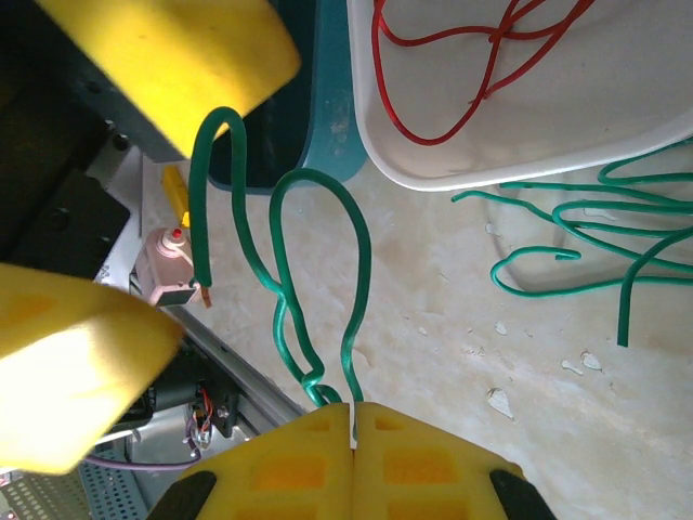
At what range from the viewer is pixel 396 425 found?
0.079 m

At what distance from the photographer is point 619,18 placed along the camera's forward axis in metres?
0.181

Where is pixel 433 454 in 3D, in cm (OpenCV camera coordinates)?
(1.4, 3.1, 7.0)

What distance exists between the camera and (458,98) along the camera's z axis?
0.237 m

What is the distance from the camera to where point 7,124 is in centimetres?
11.0

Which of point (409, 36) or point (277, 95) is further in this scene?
point (277, 95)

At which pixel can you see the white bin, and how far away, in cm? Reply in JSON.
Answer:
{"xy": [433, 163], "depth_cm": 21.7}

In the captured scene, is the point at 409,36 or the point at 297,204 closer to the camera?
the point at 409,36

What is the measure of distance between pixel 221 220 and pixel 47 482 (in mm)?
667

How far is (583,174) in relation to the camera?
0.651 feet

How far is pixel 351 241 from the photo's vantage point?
32.1 centimetres

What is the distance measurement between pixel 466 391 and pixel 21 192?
23.4 cm

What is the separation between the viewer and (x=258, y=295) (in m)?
0.428

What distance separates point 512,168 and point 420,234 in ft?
0.388

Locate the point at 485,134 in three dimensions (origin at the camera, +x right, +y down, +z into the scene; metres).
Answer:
(0.075, -0.070, 0.230)

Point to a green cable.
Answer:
(364, 271)

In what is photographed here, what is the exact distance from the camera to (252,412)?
1.499 ft

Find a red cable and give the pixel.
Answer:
[476,54]

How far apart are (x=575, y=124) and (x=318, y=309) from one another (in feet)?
0.755

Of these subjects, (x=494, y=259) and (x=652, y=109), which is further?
(x=494, y=259)
